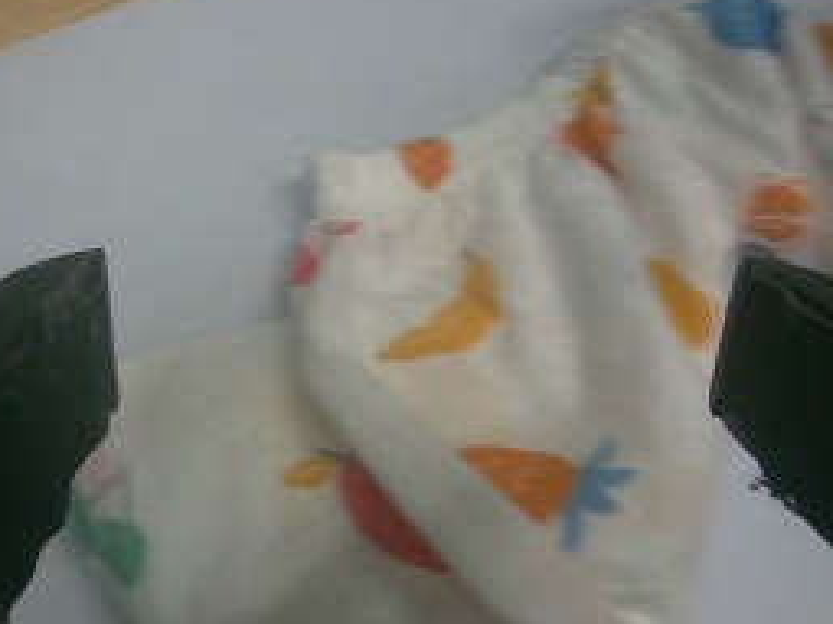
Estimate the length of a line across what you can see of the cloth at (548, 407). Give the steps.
Actual size ~ 14.4 cm
Opposite edges: (360, 154), (685, 592)
Size in pixels = sqrt((685 - 360)**2 + (592 - 154)**2) = 545 px
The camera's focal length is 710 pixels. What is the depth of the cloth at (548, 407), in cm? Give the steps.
Distance from the camera = focal length * actual size / size in pixels = 710 * 14.4 / 545 = 18.8 cm
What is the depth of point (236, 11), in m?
0.260
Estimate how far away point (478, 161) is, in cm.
22.4
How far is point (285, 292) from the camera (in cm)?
19.5
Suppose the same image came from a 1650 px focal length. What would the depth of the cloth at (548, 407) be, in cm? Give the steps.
Distance from the camera = focal length * actual size / size in pixels = 1650 * 14.4 / 545 = 43.6 cm
